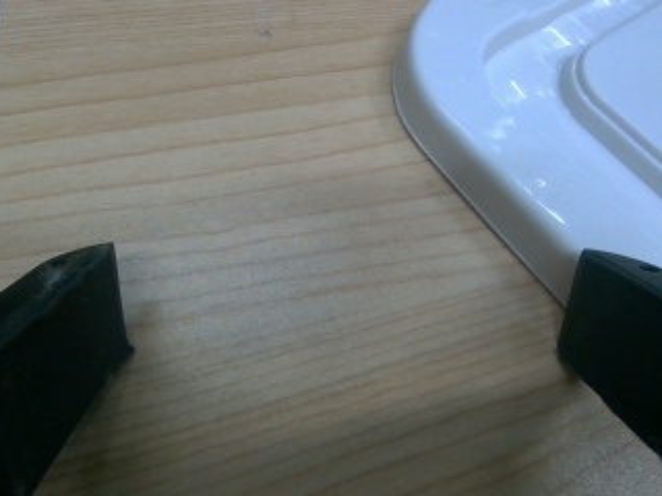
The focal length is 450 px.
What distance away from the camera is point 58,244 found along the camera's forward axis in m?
0.105

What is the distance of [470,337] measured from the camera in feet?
0.336

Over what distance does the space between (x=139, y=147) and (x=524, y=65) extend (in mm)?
109

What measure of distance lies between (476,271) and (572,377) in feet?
0.097

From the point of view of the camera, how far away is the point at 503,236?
0.367 ft

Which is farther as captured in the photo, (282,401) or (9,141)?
(9,141)

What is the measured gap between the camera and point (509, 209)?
0.107m

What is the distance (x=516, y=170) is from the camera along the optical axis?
0.105 m

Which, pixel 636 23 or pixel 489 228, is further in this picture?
pixel 636 23

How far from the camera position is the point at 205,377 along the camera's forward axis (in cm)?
9.5

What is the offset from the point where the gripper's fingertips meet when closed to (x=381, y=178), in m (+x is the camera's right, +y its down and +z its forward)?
(0.011, -0.026, 0.005)

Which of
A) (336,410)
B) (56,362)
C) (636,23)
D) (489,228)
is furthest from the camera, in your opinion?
(636,23)

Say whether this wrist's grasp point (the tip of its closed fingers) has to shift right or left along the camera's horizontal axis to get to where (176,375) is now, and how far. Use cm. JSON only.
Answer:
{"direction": "left", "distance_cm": 3.5}

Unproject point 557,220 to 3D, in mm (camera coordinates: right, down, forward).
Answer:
(49, -6, 101)

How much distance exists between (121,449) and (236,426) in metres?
0.024

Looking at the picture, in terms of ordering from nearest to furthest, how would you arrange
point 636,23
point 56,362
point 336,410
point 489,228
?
point 56,362
point 336,410
point 489,228
point 636,23

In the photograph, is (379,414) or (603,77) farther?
(603,77)

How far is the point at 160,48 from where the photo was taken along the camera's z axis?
0.434ft

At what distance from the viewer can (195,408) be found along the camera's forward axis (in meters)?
0.092

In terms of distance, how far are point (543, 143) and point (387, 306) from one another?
5.4cm

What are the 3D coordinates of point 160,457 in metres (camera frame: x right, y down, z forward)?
(-0.034, 0.042, 0.088)

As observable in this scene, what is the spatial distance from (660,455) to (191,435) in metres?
0.081

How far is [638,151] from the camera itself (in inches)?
4.66

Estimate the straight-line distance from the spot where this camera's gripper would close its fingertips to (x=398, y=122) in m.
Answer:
0.047

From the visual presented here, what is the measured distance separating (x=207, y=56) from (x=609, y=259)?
116 millimetres

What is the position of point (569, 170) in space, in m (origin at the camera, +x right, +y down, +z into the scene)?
(0.055, -0.018, 0.107)

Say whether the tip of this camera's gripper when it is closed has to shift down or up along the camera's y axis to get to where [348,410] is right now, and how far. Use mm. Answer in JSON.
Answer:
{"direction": "down", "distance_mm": 26}
